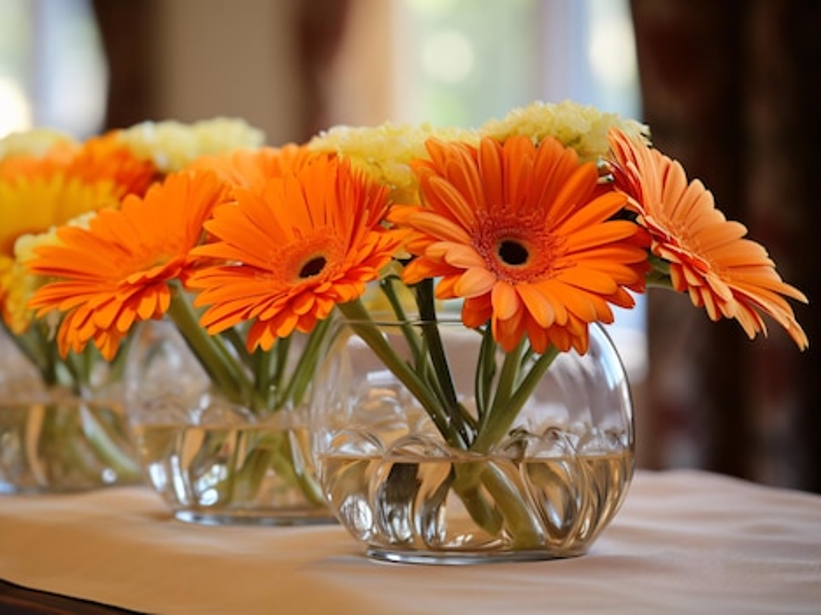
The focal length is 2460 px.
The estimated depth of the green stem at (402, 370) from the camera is 1047 mm.
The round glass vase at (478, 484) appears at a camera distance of 1029 mm.
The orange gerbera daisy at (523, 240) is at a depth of 999 mm.
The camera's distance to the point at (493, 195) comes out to 1007 mm.
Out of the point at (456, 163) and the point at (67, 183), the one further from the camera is the point at (67, 183).
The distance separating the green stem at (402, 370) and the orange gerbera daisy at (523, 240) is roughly 86 mm.
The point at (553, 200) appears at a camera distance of 1004 mm.
